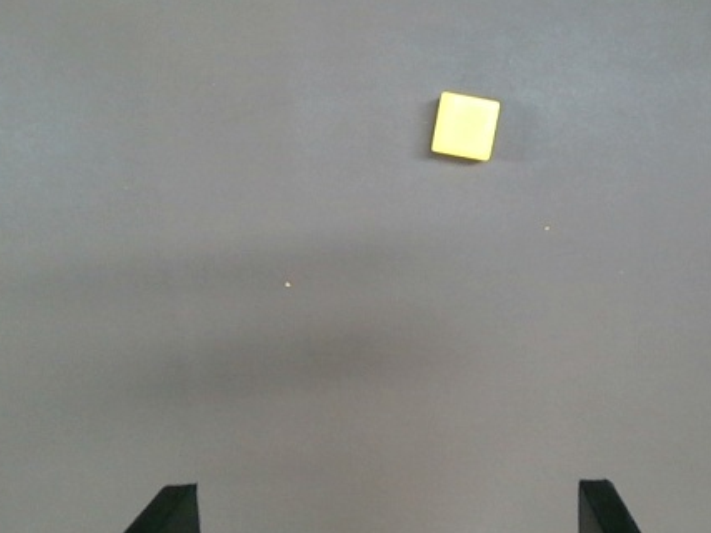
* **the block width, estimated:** 51 mm
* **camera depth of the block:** 537 mm
